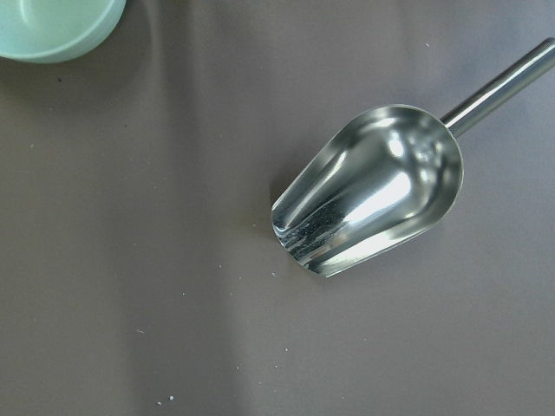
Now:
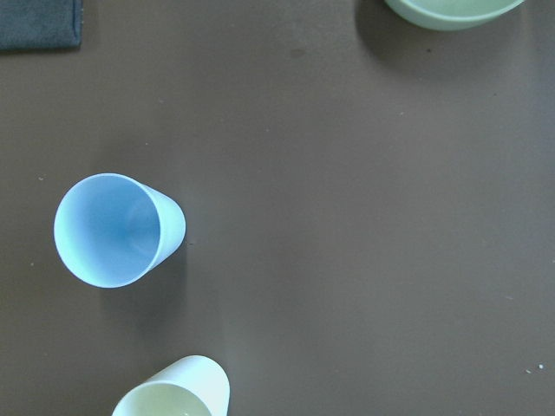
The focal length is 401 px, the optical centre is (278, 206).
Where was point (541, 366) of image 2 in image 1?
[172, 397]
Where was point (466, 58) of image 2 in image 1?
[96, 87]
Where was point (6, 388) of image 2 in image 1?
out of view
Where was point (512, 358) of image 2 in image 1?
[143, 390]
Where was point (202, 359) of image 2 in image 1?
out of view
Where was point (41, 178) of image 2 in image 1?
out of view
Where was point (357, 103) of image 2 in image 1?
out of view
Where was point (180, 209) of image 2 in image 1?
out of view
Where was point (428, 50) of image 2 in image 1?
[59, 79]
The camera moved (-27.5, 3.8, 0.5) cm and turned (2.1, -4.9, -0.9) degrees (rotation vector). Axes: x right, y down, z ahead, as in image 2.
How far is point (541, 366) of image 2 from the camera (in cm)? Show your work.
In image 1: (172, 397)
Lens distortion: small
Without the rotation = (172, 397) rotated by (-2.1, 4.9, 0.9) degrees = (203, 410)
Disparity in x = 203 − 541 = -338 px
Pixels from centre = 203 − 278 = -75 px
Depth = (focal length × move right − pixels from centre × move ahead) / disparity = (401 × (-27.5) − (-75) × 0.5) / (-338) = (-11027.5 − (-37.5)) / (-338) = -10990 / (-338) = 32.5 cm
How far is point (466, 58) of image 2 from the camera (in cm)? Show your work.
In image 1: (96, 87)
Lens distortion: small
Without the rotation = (96, 87) rotated by (-2.1, 4.9, 0.9) degrees = (139, 104)
Disparity in x = 139 − 466 = -327 px
Pixels from centre = 139 − 278 = -139 px
Depth = (focal length × move right − pixels from centre × move ahead) / disparity = (401 × (-27.5) − (-139) × 0.5) / (-327) = (-11027.5 − (-69.5)) / (-327) = -10958 / (-327) = 33.5 cm
